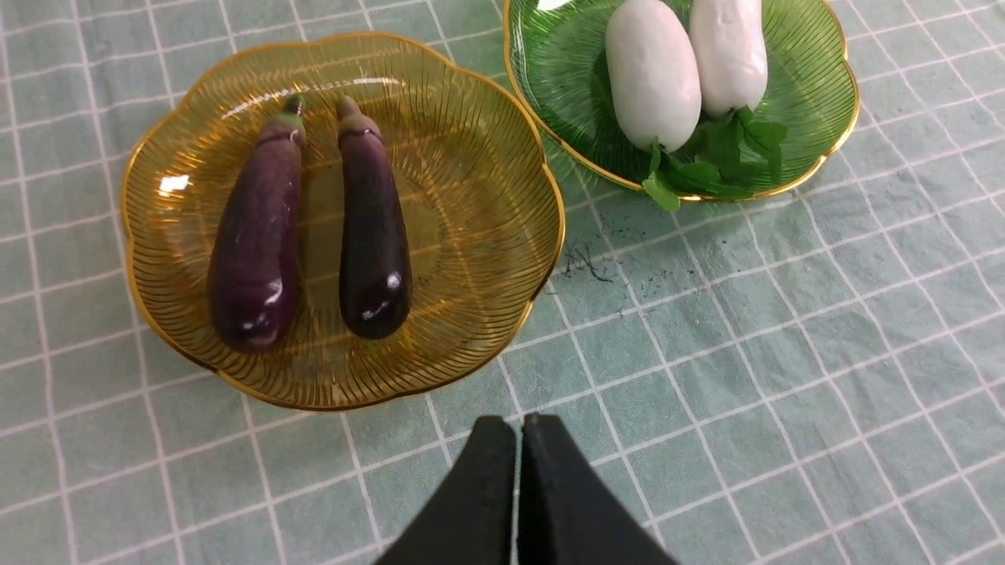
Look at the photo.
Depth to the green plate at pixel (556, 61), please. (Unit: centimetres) The green plate at pixel (556, 61) has a depth from the camera of 51.4 centimetres.
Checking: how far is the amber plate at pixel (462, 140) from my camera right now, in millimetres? The distance between the lens and the amber plate at pixel (462, 140) is 475 millimetres.
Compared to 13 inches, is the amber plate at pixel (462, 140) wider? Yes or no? No.
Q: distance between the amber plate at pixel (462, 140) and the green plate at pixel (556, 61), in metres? The distance of the amber plate at pixel (462, 140) from the green plate at pixel (556, 61) is about 0.101 metres.
